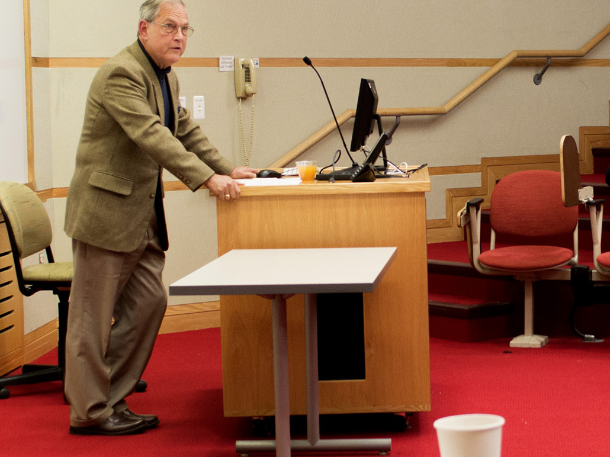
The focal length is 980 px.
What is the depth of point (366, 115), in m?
3.78
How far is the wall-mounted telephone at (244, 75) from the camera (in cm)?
573.0
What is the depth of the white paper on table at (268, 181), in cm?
377.0
